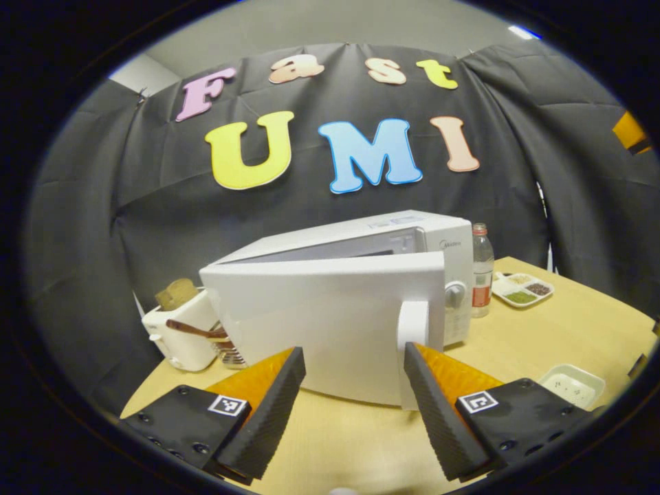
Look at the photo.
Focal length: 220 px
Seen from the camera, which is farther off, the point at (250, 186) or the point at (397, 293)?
The point at (250, 186).
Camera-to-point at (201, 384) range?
345 mm.
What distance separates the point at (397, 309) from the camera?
171 mm.
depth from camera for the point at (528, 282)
436 mm.
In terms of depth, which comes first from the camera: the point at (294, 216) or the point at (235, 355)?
The point at (235, 355).
